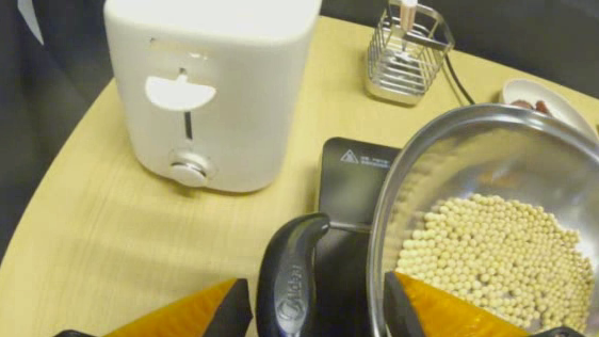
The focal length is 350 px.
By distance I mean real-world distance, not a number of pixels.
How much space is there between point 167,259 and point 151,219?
0.04m

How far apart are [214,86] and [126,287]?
17.8 centimetres

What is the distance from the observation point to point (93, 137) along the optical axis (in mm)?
287

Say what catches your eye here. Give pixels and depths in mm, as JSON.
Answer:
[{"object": "pot handle", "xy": [290, 298], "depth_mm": 116}]

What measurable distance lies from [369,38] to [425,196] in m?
0.36

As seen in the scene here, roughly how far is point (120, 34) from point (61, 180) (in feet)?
0.58

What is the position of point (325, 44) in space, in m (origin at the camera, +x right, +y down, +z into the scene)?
(0.036, -0.200, 0.455)

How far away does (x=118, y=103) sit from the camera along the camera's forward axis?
314 millimetres

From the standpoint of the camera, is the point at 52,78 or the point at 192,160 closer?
the point at 192,160

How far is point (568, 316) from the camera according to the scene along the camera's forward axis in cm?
18.9

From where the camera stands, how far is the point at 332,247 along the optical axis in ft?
0.72

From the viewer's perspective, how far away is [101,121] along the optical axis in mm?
298

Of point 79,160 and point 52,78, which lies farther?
point 52,78

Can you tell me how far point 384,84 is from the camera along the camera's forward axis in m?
0.39

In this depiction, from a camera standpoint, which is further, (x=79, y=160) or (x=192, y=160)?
(x=79, y=160)

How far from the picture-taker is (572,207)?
0.25m

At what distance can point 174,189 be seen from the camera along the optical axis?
277 mm

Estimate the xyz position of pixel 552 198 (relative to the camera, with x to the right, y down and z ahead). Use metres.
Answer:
(0.232, 0.042, 0.253)
